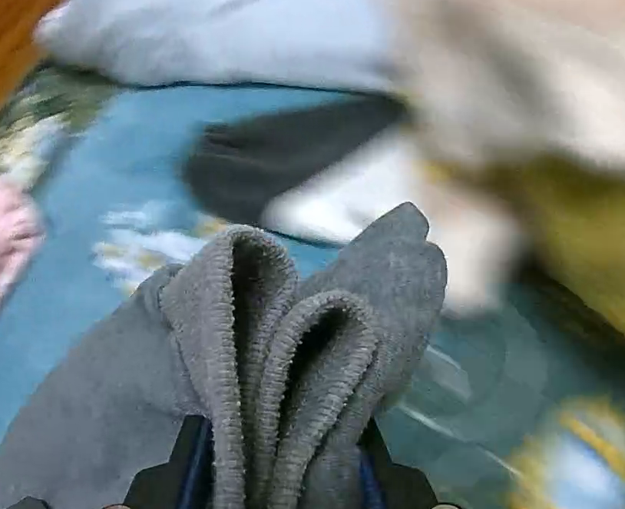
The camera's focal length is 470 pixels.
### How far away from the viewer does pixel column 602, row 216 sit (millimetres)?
184

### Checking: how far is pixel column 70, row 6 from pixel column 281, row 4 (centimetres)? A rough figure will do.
38

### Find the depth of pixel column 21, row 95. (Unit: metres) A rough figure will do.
0.90

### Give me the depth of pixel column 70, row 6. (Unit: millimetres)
605

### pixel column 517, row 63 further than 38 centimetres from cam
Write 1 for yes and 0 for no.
0

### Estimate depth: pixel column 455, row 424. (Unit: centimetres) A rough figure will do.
25

